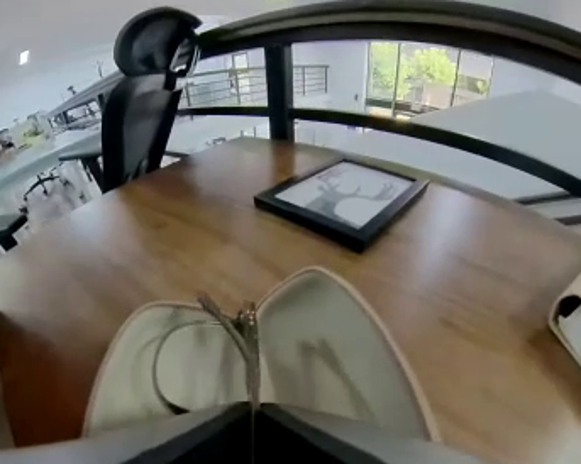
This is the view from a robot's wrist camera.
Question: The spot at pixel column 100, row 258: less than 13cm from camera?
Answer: no

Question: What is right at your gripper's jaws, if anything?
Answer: A pale, open item with a strap

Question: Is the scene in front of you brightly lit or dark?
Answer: Brightly lit

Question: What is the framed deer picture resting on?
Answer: The framed deer picture is lying on the brown wooden table.

